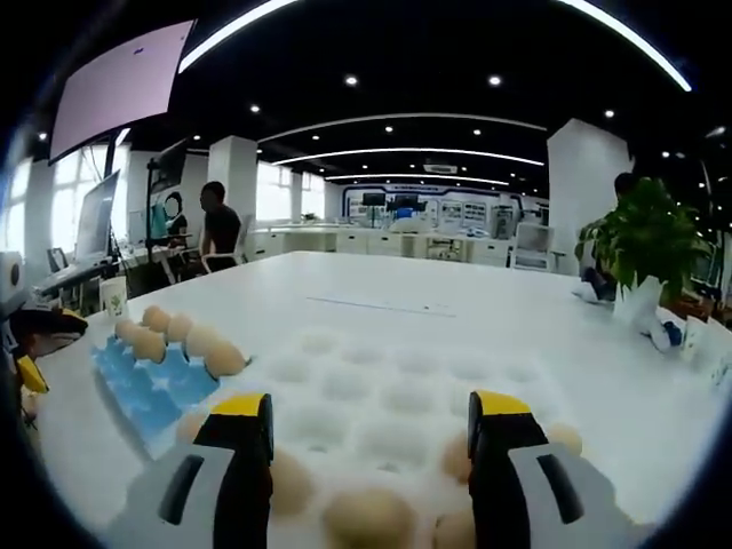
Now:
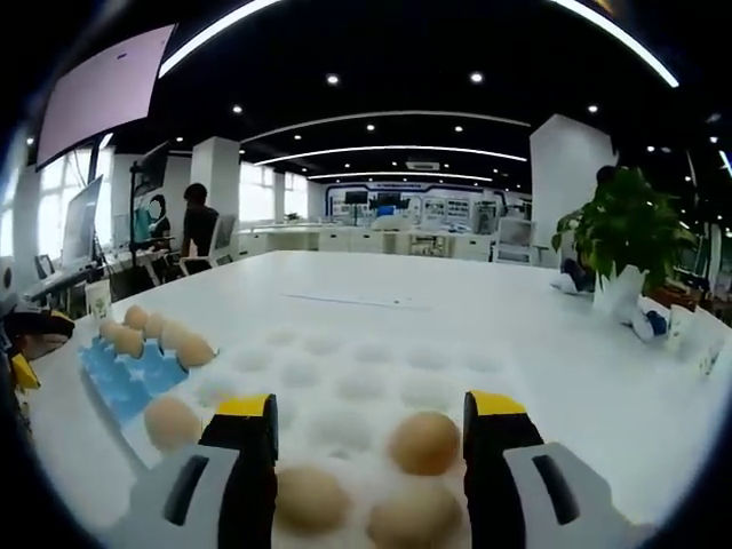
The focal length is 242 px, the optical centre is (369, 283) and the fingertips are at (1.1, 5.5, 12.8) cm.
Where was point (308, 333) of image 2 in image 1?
[338, 339]
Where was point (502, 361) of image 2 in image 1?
[537, 371]
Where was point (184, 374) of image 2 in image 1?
[215, 384]
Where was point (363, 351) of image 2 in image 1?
[396, 359]
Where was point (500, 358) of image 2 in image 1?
[535, 368]
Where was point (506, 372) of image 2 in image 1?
[541, 381]
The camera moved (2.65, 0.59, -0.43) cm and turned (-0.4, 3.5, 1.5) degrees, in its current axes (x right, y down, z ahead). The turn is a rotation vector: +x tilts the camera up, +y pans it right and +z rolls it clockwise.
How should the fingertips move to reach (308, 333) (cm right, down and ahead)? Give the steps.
Match in image 1: (338, 339)
Lens distortion: too large to triangulate
Depth ≈ 26.5 cm
Right of the camera ≈ -7.0 cm
Down from the camera ≈ 5.6 cm
Offset = (right, down, depth) − fingertips = (-7.0, 5.6, 26.5) − (1.1, 5.5, 12.8) = (-8.1, 0.1, 13.7) cm
Between the fingers? no
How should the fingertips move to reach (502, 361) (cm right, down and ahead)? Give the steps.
Match in image 1: (537, 371)
Lens distortion: too large to triangulate
Depth ≈ 21.0 cm
Right of the camera ≈ 13.5 cm
Down from the camera ≈ 8.0 cm
Offset = (right, down, depth) − fingertips = (13.5, 8.0, 21.0) − (1.1, 5.5, 12.8) = (12.4, 2.5, 8.2) cm
Between the fingers? no
